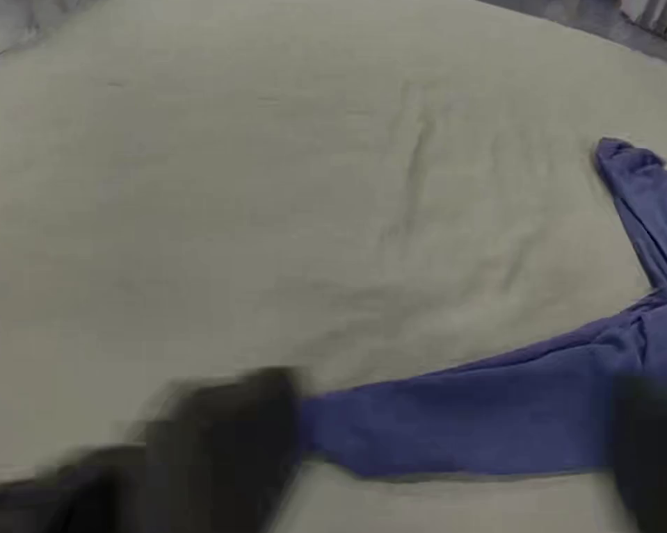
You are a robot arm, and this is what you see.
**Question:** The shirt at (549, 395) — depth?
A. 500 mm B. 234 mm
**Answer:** B.

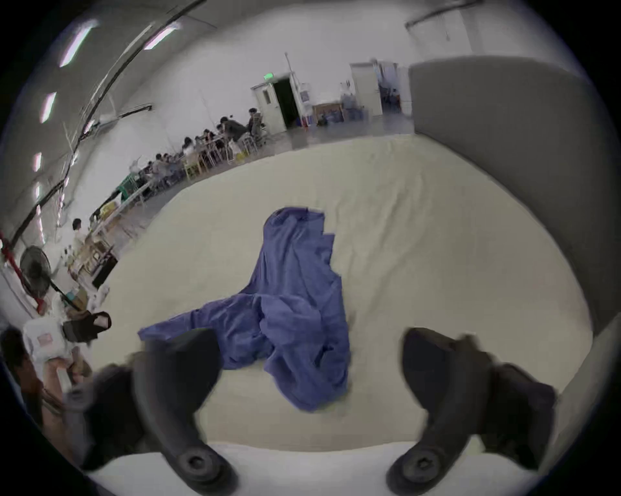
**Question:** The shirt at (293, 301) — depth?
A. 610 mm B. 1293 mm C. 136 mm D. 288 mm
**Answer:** D.

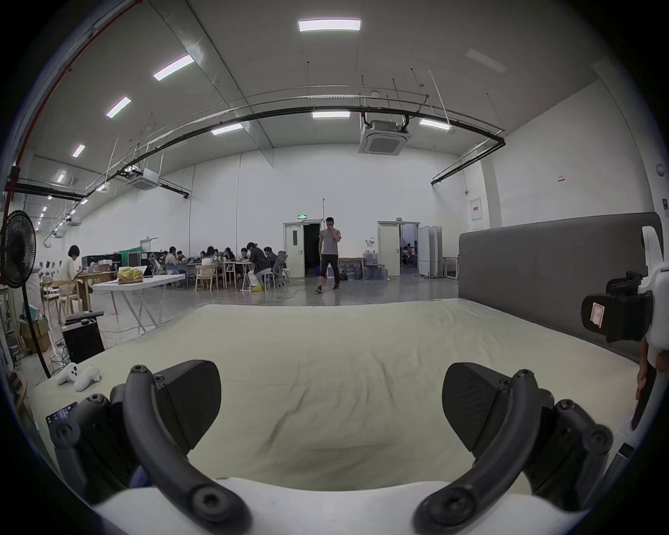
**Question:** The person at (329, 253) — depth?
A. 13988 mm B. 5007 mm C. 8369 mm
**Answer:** B.

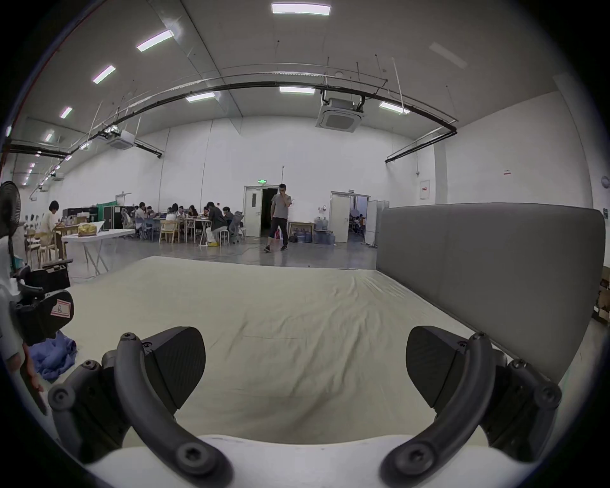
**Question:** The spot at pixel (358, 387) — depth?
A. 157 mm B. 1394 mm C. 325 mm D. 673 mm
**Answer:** C.

